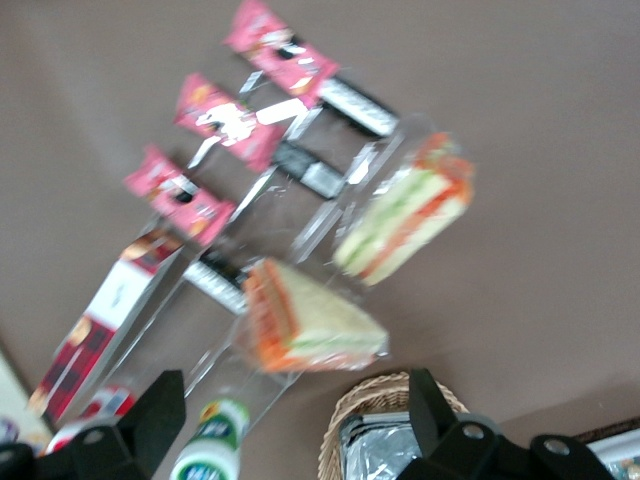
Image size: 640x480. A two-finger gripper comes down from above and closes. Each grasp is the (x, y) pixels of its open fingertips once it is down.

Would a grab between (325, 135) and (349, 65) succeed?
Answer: Yes

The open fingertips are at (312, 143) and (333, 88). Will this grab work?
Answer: No

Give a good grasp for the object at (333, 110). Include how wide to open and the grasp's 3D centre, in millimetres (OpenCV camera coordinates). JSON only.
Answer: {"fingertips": [[331, 141], [381, 80]], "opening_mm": 76, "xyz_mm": [31, -127, 379]}

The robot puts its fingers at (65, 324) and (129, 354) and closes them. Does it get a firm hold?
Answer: Yes

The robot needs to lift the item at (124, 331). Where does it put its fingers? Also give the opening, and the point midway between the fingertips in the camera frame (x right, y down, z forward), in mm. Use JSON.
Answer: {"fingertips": [[82, 310], [131, 340]], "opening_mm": 65, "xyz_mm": [-256, 101, 452]}

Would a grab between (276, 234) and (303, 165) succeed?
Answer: No

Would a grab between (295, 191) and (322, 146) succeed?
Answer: Yes

